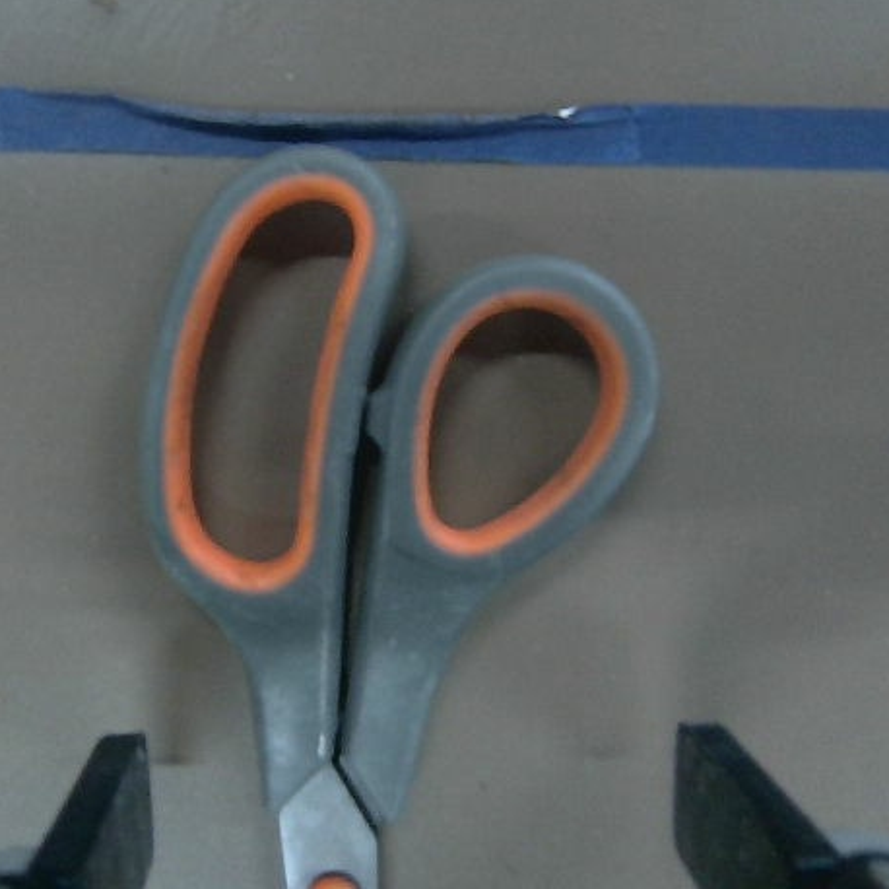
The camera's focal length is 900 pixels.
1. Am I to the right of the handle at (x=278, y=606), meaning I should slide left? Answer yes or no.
Yes.
